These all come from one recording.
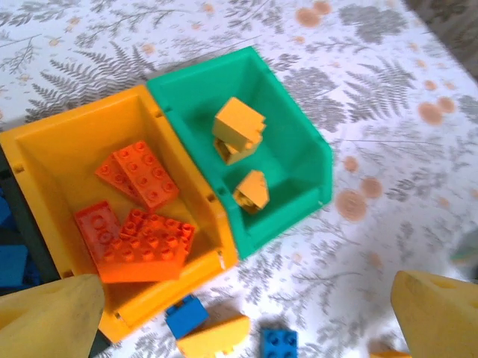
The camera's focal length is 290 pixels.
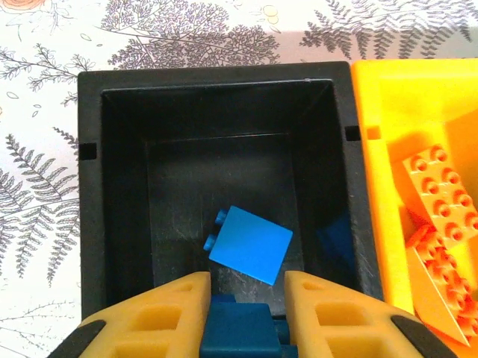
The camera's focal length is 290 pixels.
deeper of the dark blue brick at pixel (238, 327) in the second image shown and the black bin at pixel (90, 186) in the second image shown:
the black bin
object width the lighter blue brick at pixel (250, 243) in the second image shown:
3.8 cm
